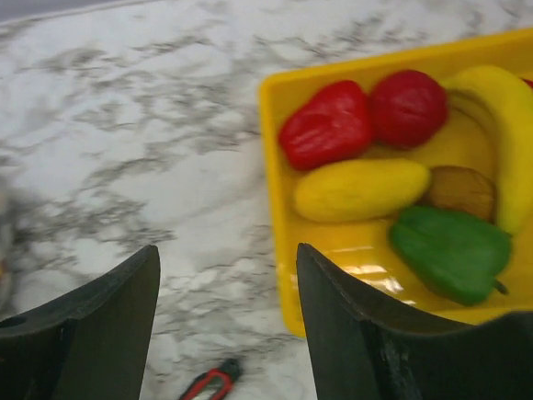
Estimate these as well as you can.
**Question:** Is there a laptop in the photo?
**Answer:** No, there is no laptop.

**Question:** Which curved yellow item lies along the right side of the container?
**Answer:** A banana, possibly a toy one

**Question:** Does reaching the yellow tray at (275, 213) mean moving the hand left or right?
**Answer:** Right

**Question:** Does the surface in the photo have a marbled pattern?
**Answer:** Yes, it is white with grey marbling.

